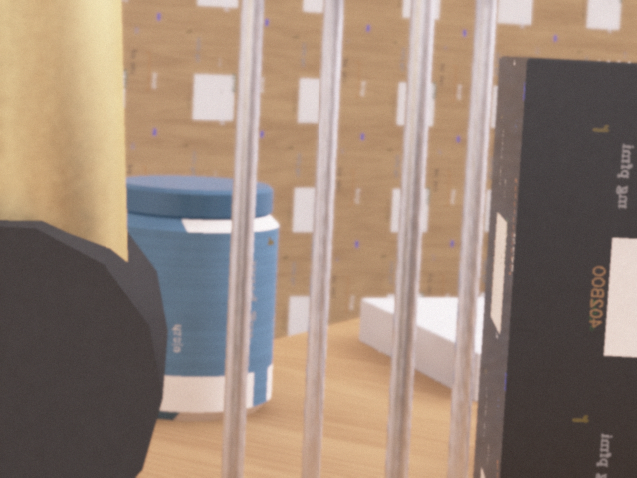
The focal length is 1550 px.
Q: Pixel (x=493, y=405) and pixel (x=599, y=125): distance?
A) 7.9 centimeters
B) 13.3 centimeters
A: A) 7.9 centimeters
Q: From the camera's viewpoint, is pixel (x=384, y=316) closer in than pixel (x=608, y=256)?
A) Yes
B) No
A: B) No
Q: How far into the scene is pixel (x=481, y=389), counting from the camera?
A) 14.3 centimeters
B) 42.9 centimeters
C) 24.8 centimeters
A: B) 42.9 centimeters
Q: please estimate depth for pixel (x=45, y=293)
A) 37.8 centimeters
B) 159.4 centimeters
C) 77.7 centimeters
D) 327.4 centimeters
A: A) 37.8 centimeters
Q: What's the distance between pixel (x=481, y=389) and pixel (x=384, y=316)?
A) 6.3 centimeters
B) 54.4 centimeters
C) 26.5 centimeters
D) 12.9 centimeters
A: B) 54.4 centimeters
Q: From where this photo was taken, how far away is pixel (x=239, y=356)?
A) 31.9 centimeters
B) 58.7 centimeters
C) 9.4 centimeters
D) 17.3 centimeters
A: B) 58.7 centimeters
